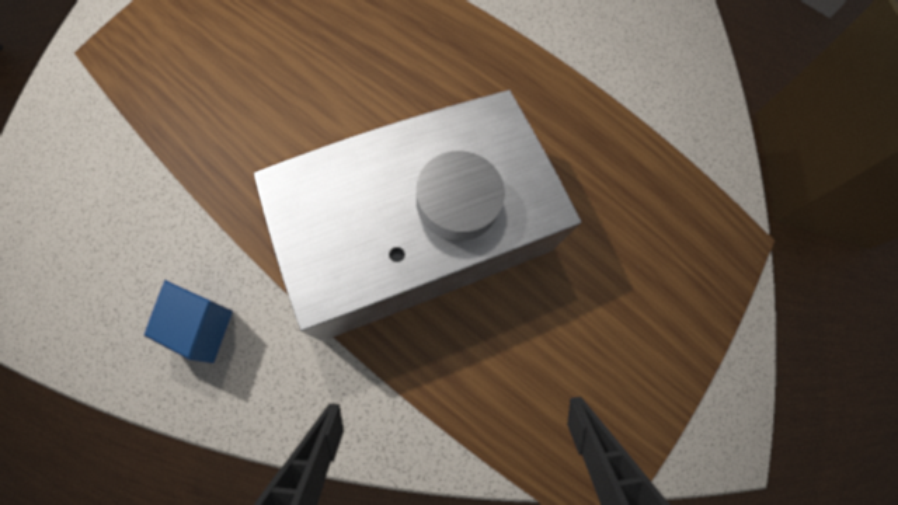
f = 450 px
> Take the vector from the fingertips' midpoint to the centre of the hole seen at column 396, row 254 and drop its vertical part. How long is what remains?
75 millimeters
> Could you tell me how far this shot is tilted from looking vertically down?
17°
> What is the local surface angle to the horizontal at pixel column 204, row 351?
90°
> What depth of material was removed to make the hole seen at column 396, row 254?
12 millimeters
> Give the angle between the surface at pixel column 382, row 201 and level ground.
0°
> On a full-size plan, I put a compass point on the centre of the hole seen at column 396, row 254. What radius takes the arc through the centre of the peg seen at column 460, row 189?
42 millimeters
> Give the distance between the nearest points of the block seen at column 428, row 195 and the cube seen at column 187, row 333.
47 millimeters
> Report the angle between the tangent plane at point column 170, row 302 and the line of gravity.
90°
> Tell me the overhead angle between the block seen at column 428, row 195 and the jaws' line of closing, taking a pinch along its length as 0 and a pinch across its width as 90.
21°
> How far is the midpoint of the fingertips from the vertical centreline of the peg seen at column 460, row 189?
102 millimeters
